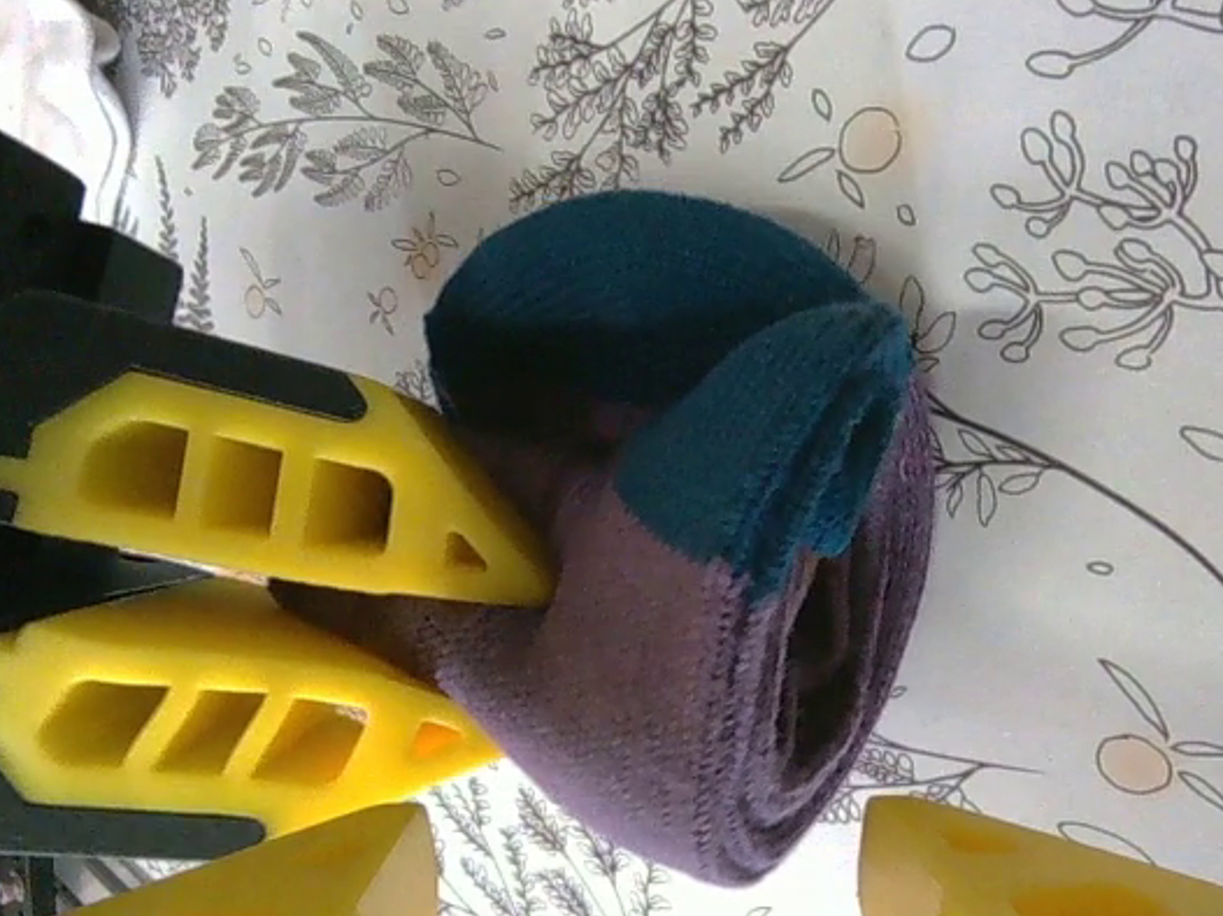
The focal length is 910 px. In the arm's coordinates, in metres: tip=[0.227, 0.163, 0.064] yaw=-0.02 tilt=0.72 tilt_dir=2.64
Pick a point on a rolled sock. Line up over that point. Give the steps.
Rolled sock: at (677, 614)
Going straight down, the gripper lands at: (666, 830)
Offset right in the image ≈ 0.002 m
Offset up in the image ≈ 0.023 m
Image right, in the arm's axes = (cos(yaw), sin(yaw)) = (cos(-0.02), sin(-0.02)) = (1.000, -0.020)
Image up, in the arm's axes = (-sin(yaw), cos(yaw)) = (0.020, 1.000)
Move = offset right · image right + offset up · image up = 0.002 · (1.000, -0.020) + 0.023 · (0.020, 1.000) = (0.002, 0.023) m
New position = tip + move = (0.227, 0.163) + (0.002, 0.023) = (0.229, 0.186) m
Distance to move = √(0.002² + 0.023²) = 0.023 m
Lined up before moving (within 0.02 m)? 0.023 ≥ 0.02, so no
